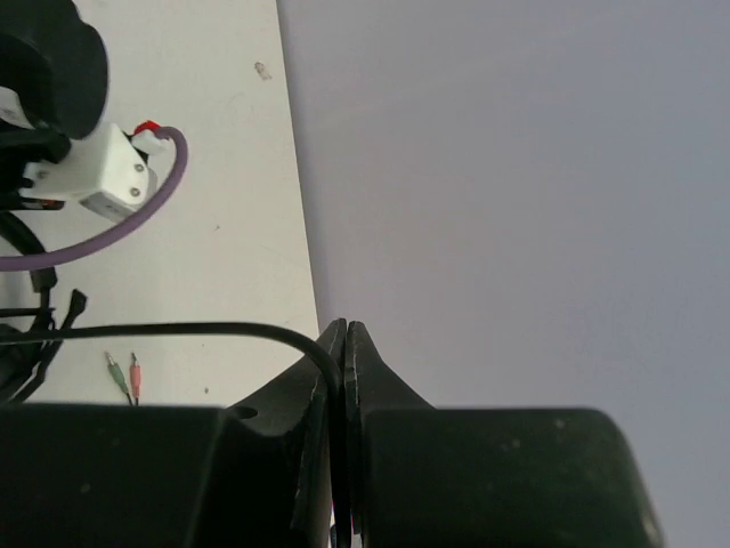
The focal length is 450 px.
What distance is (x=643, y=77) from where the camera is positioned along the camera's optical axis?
46.0 centimetres

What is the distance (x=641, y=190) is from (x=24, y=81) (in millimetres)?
522

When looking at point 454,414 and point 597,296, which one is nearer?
point 454,414

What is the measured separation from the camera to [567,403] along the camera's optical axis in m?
0.528

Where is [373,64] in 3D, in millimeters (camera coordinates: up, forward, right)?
(310, 637, 12)

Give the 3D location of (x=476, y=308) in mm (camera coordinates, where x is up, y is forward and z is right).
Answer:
(-36, 583, 145)

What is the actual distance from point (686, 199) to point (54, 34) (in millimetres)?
529

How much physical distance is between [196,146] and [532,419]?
1.999 ft

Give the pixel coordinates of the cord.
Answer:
[205,331]

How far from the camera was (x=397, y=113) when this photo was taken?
624 mm

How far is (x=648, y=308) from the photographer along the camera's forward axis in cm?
47.5

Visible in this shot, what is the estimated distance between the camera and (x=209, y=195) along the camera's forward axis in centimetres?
57.7

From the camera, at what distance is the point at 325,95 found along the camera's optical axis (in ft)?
2.267

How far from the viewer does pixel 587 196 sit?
499mm

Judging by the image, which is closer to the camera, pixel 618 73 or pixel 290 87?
pixel 618 73

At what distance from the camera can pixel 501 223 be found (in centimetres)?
55.5

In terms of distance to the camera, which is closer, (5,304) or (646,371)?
(5,304)

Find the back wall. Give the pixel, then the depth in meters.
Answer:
[513,171], 0.542 meters

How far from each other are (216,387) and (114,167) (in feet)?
1.126
